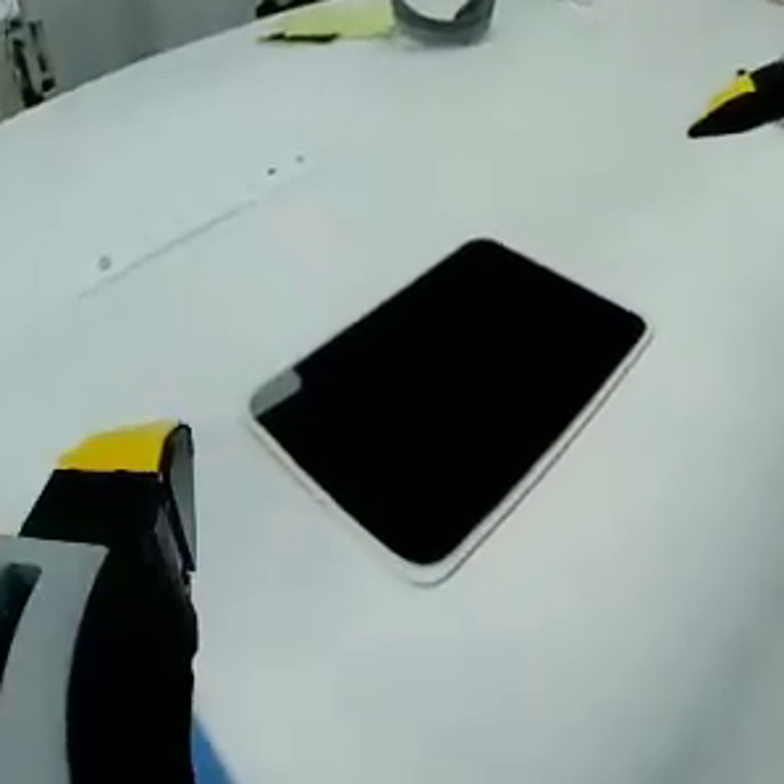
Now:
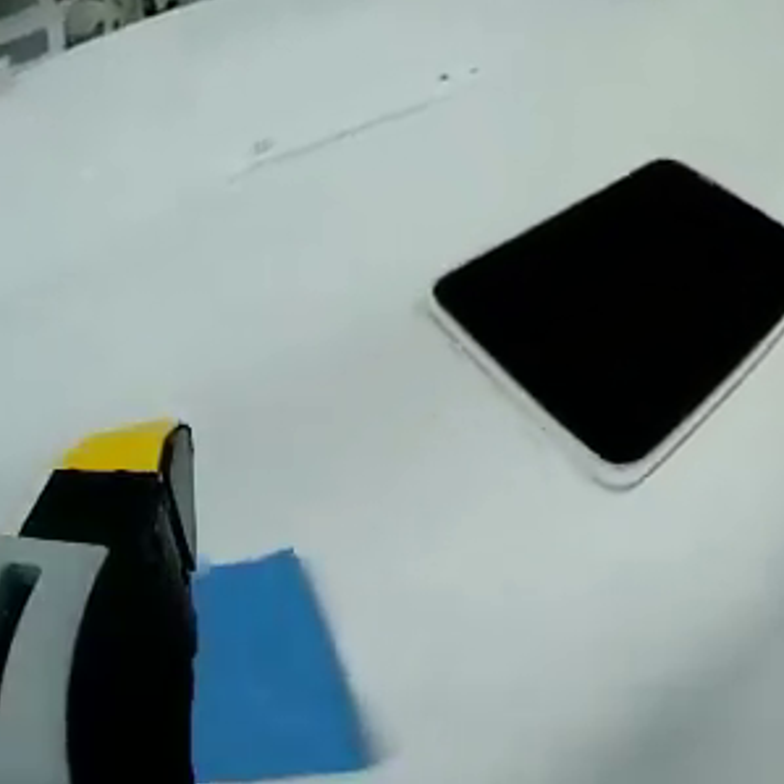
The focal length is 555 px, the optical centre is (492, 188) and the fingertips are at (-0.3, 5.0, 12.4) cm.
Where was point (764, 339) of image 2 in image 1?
[578, 416]
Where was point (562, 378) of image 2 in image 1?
[370, 483]
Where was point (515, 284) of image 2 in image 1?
[329, 389]
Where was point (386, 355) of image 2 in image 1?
[215, 468]
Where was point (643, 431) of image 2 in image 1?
[450, 527]
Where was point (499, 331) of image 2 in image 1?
[311, 441]
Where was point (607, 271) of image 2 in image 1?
[416, 367]
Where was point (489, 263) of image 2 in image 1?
[303, 370]
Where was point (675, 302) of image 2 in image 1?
[483, 392]
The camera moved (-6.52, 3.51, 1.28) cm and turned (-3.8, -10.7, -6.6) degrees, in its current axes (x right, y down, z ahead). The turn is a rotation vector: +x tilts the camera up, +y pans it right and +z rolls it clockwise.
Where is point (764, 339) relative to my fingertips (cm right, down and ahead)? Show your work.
Same point in image 1: (578, 416)
Lens distortion: too large to triangulate
Depth ≈ 28.5 cm
Right of the camera ≈ 15.7 cm
Down from the camera ≈ 8.7 cm
From the fingertips = (right, down, depth) − fingertips = (15.7, 8.7, 28.5) − (-0.3, 5.0, 12.4) = (16.0, 3.7, 16.1) cm
Between the fingers? no
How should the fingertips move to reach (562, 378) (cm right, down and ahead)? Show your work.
Same point in image 1: (370, 483)
Lens distortion: too large to triangulate
Depth ≈ 27.1 cm
Right of the camera ≈ 3.6 cm
Down from the camera ≈ 9.7 cm
From the fingertips = (right, down, depth) − fingertips = (3.6, 9.7, 27.1) − (-0.3, 5.0, 12.4) = (3.9, 4.7, 14.7) cm
Between the fingers? no
